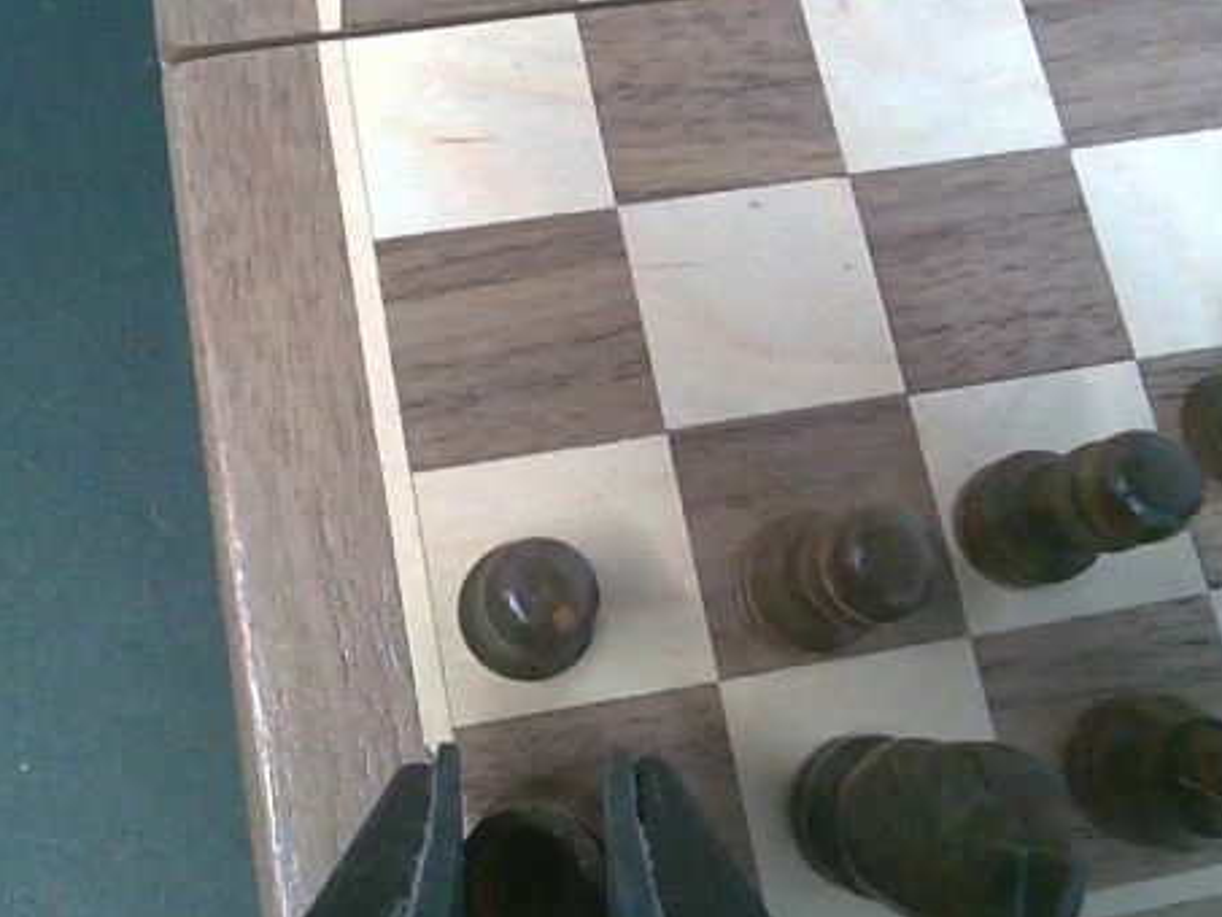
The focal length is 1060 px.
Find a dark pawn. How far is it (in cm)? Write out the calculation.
Pixel: (1039, 516)
Endpoints: (957, 538), (1201, 477)
Apparent span = √((1201 − 957)² + (538 − 477)²) = 252 px
Physical span ≈ 2.8 cm
Distance from the camera = focal length × physical span / apparent span = 1060 × 2.8 / 252 = 11.8 cm
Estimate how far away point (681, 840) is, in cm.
7.4
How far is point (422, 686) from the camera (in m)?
0.118
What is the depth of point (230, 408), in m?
0.125
